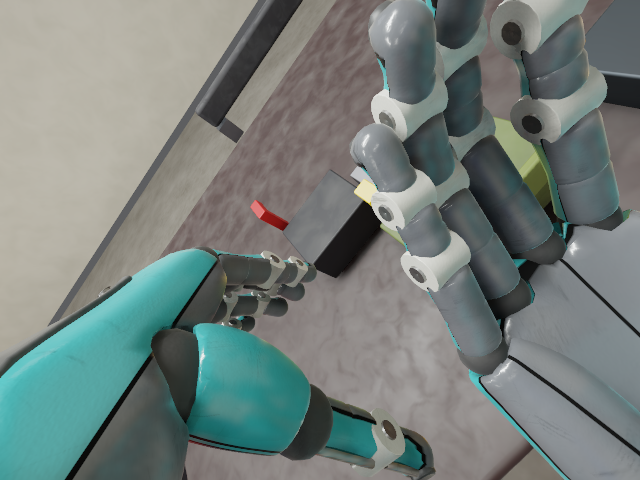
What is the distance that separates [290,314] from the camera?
1.675 feet

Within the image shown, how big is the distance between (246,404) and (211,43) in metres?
5.133

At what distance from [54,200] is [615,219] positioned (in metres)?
5.583

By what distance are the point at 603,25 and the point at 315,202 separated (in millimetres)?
380

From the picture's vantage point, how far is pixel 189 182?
11.095ft

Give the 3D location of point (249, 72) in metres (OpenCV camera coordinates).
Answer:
(-0.188, -0.447, 0.806)

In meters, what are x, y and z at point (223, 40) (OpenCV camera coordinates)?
(-1.339, -2.769, 4.198)

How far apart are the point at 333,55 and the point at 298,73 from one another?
4.59 inches

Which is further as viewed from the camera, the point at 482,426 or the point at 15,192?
the point at 15,192

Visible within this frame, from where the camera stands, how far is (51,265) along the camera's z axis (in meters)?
4.590

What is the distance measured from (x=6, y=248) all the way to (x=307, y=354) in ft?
18.741

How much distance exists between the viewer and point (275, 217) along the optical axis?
1.576ft

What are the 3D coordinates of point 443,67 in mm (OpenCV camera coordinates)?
(20, -28, 50)

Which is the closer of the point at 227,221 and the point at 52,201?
the point at 227,221

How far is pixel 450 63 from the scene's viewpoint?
5.0cm

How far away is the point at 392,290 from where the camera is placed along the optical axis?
410 mm

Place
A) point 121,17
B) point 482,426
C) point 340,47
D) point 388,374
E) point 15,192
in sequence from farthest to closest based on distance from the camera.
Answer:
point 15,192 → point 121,17 → point 340,47 → point 388,374 → point 482,426

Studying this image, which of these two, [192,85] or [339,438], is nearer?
[339,438]

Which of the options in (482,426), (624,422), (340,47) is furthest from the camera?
(340,47)

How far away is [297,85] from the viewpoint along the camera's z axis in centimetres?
77.3

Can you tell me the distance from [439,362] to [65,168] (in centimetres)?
525.2

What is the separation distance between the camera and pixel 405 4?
0.040m

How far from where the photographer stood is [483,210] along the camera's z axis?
0.067 m
